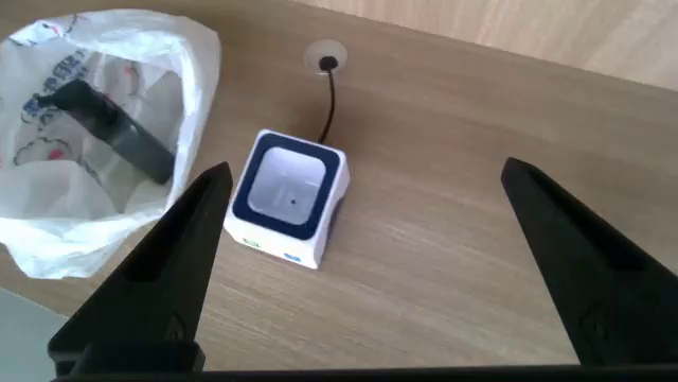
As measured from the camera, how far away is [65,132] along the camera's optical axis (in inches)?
16.74

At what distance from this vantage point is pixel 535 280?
0.35 meters

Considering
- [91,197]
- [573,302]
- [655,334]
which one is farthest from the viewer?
[91,197]

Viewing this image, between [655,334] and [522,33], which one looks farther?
[522,33]

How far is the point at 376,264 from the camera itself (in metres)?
0.36

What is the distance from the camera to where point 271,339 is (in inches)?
13.41

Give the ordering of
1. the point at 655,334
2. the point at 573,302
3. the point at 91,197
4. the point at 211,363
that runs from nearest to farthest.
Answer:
the point at 655,334 → the point at 573,302 → the point at 211,363 → the point at 91,197

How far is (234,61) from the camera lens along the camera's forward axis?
1.539 ft

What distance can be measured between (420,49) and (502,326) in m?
0.35

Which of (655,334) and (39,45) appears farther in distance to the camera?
(39,45)

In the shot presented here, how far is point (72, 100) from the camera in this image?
29.0 cm

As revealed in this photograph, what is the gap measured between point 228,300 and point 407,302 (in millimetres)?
182

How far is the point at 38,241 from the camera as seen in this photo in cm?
30.9

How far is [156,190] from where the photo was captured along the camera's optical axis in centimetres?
39.6

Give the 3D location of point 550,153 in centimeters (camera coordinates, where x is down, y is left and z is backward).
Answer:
(-4.0, -24.8, -40.3)

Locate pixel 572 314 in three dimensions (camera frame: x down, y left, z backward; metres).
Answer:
(0.032, -0.058, -0.085)

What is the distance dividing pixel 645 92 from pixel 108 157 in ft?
2.16

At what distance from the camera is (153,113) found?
16.90 inches

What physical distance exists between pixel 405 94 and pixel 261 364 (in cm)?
34.5

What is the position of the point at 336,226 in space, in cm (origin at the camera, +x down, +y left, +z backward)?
(4.2, 0.1, -37.9)

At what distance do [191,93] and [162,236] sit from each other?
291 mm

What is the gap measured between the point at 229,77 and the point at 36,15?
0.33 m

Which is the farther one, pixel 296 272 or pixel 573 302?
pixel 296 272
